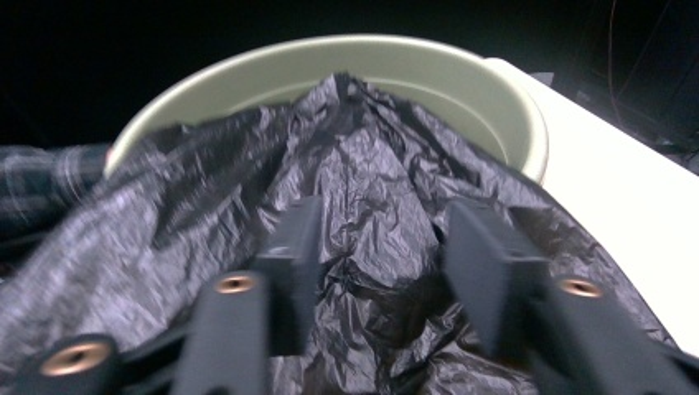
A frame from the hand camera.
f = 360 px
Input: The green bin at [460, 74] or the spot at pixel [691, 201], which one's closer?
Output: Of the spot at pixel [691, 201] and the green bin at [460, 74], the lower depth value goes to the green bin at [460, 74].
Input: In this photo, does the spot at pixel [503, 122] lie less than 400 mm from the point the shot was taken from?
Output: Yes
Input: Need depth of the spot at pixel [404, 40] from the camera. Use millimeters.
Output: The depth of the spot at pixel [404, 40] is 252 mm.
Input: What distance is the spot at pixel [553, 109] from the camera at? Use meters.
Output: The spot at pixel [553, 109] appears at a camera distance of 0.525 m.
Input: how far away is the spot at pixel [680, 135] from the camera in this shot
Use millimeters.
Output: Relative to the camera, the spot at pixel [680, 135] sits at a depth of 1340 mm.
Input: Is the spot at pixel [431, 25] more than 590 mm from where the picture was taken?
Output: Yes
